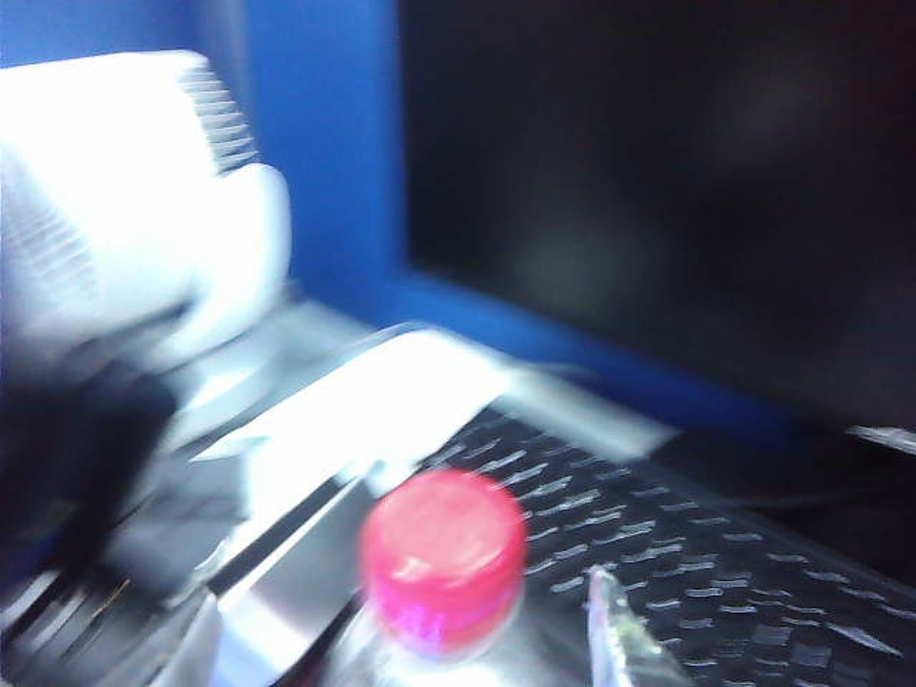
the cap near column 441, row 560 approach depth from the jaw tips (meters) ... 0.03
